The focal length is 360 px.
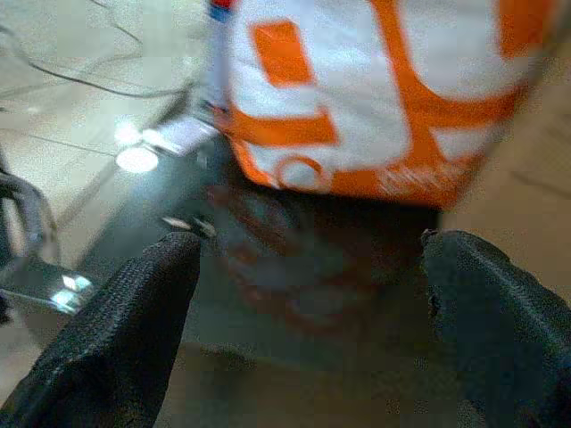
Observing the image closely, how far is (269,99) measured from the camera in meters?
0.360

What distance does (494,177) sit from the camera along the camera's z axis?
337 millimetres

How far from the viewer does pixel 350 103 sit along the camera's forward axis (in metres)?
0.342

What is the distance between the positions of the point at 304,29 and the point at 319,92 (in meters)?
0.055

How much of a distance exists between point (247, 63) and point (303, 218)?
0.560 ft

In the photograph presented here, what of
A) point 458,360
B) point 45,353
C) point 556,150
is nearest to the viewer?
point 45,353

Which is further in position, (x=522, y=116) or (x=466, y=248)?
(x=522, y=116)

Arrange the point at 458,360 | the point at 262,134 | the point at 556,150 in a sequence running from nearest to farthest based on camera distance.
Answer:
1. the point at 458,360
2. the point at 556,150
3. the point at 262,134

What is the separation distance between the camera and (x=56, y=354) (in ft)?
0.186

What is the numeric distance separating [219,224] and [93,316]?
0.315m

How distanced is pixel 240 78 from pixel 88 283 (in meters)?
0.241

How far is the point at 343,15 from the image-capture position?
0.992 ft

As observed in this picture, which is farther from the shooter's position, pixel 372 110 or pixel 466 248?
pixel 372 110

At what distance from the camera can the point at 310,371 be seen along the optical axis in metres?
0.286

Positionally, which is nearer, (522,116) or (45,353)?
(45,353)

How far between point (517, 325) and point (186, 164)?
0.411 m

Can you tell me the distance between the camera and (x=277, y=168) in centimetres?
39.9

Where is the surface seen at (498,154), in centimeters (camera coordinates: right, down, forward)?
(20.7, -5.6, 34.8)

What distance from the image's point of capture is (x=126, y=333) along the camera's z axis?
0.204ft

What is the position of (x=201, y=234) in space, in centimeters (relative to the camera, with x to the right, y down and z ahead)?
(-8.4, 2.3, 36.2)

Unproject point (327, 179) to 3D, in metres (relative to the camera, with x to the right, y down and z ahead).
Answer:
(0.047, -0.035, 0.397)

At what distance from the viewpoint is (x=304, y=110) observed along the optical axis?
354 mm

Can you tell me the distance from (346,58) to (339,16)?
0.034m
